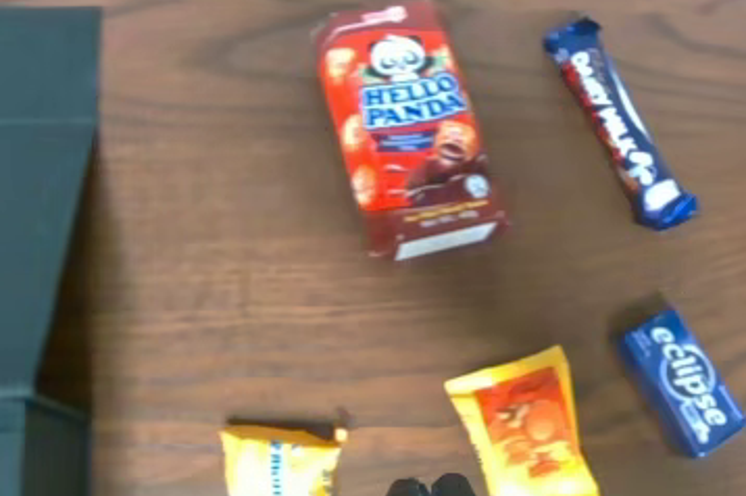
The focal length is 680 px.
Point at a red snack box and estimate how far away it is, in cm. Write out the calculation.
Location: (399, 101)
Endpoints: (370, 11), (443, 248)
Apparent span = sqrt((443 - 370)**2 + (248 - 11)**2) = 248 px
Physical span ~ 14.2 cm
Distance = focal length * physical span / apparent span = 680 * 14.2 / 248 = 38.9 cm
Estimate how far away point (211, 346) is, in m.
0.36
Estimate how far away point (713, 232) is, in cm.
42.7
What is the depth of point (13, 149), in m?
0.36
